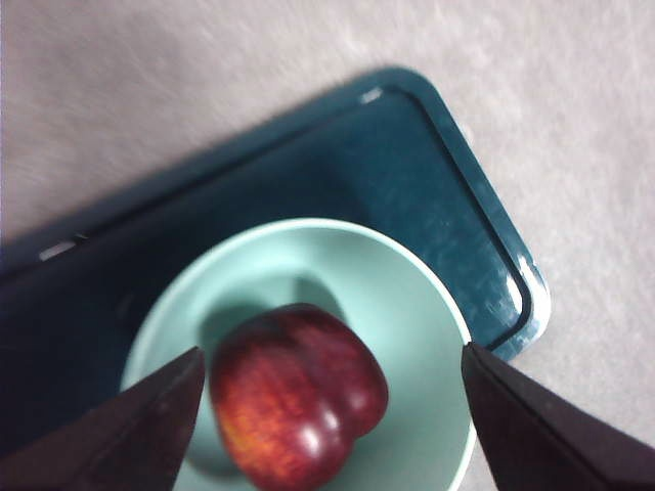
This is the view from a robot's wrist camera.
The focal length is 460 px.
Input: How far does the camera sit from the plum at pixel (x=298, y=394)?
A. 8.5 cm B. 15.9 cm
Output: B.
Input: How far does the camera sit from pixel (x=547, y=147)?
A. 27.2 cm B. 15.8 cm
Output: A.
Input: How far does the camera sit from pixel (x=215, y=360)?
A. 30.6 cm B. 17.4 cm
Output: B.
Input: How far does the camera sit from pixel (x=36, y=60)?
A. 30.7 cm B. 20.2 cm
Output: B.
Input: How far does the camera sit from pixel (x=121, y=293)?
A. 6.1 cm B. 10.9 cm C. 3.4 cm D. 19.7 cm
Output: D.
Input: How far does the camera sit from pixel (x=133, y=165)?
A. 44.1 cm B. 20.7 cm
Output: B.
